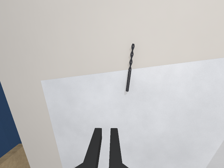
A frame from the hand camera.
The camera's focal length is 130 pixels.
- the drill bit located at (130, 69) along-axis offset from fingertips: 5cm
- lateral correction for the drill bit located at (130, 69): Right by 3cm
